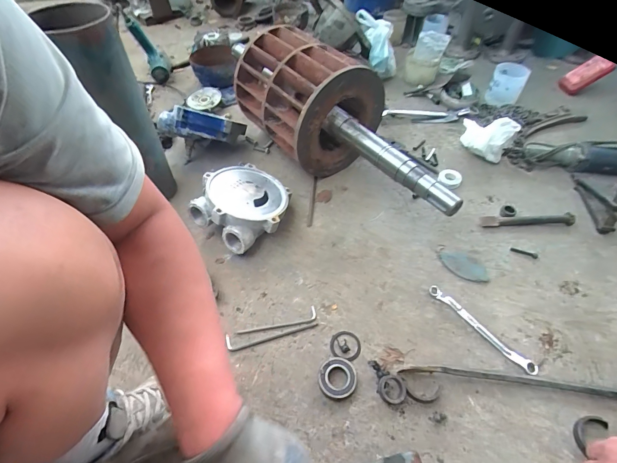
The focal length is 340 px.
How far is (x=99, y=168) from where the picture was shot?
9.79 inches

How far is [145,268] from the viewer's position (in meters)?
0.30

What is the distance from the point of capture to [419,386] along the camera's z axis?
1.985 feet

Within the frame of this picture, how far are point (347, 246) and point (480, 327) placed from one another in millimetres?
324

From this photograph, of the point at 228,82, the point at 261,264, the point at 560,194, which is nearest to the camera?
the point at 261,264

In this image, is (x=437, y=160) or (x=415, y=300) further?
(x=437, y=160)

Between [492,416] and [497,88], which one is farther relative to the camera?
[497,88]

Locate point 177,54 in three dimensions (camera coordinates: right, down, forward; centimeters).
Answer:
(-67.3, -90.7, 173.1)

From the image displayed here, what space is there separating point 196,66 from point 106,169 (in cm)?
140.2

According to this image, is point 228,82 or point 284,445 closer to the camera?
point 284,445

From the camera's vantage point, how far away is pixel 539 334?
661 millimetres

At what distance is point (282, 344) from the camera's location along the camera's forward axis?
657mm

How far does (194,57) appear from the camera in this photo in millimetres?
1488

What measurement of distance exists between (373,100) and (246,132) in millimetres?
465

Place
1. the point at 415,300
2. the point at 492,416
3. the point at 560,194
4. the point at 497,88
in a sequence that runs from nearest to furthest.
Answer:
the point at 492,416
the point at 415,300
the point at 560,194
the point at 497,88

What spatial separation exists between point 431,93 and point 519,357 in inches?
41.17

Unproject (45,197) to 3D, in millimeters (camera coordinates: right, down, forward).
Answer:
(-168, -22, 215)

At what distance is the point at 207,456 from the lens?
28.0 centimetres

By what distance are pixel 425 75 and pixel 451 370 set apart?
136.5 cm

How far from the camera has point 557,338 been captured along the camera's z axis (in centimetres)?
65.7

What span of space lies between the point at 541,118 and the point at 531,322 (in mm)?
769

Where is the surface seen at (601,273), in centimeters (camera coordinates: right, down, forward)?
(64.9, 9.2, 74.9)

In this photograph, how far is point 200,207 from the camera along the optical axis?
30.43 inches
